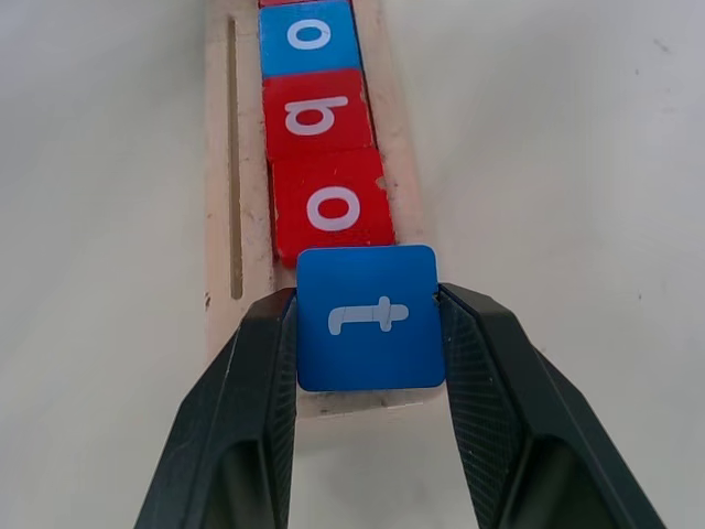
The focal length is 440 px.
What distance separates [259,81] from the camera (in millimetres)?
142

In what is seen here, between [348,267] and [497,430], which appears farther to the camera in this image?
[348,267]

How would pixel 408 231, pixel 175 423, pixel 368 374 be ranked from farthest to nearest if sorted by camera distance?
pixel 408 231, pixel 368 374, pixel 175 423

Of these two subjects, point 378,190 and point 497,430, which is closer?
point 497,430

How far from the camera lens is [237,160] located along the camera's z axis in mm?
134

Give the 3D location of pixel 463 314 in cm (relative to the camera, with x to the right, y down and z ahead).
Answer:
(2.2, 1.0, 8.2)

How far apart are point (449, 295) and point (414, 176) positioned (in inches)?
2.05

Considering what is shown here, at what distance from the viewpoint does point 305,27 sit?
134mm

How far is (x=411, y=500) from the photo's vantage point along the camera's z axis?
0.340 feet

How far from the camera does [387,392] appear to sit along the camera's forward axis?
110 mm

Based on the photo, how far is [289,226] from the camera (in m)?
0.11

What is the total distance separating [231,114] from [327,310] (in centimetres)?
8.1

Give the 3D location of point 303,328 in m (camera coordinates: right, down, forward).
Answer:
(-0.009, 0.014, 0.093)

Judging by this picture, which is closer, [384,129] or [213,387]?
[213,387]

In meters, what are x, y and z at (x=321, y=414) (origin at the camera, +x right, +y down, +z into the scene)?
(-0.006, 0.037, 0.107)

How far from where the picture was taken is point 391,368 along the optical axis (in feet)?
0.30

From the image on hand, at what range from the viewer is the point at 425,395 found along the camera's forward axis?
110 mm

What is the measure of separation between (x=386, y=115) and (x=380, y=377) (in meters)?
0.09

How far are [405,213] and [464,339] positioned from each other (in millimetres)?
55

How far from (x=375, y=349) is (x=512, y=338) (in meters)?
0.03

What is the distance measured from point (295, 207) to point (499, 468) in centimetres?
7.6

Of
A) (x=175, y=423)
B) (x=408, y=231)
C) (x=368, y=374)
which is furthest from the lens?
(x=408, y=231)

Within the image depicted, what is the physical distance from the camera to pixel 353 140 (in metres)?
0.12
